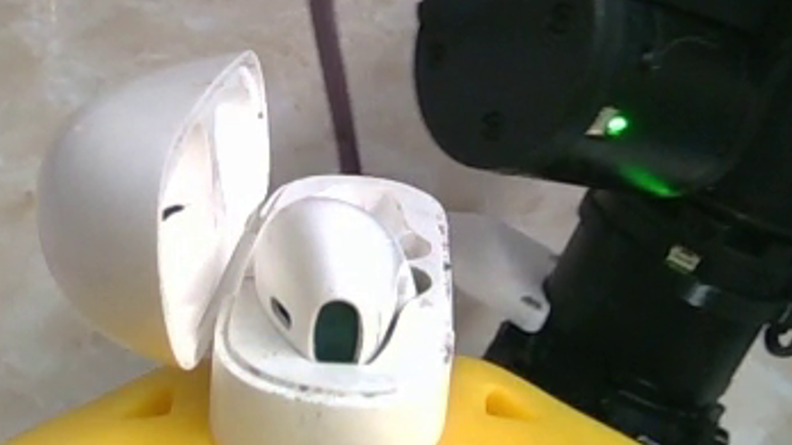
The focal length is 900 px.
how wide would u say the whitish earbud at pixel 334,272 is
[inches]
0.5 in
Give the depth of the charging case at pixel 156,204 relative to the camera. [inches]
2.7 in
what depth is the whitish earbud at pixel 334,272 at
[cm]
7.3 cm
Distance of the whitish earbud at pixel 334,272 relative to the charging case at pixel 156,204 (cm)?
1.5 cm
